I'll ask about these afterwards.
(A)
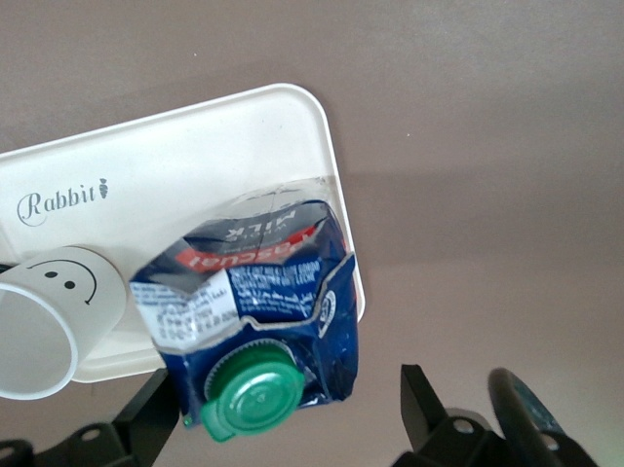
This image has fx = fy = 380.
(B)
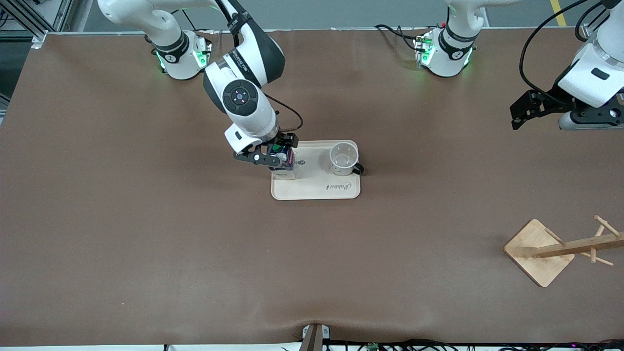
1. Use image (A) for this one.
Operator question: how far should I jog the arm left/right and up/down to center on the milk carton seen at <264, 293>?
left by 0.6 centimeters; up by 4.5 centimeters
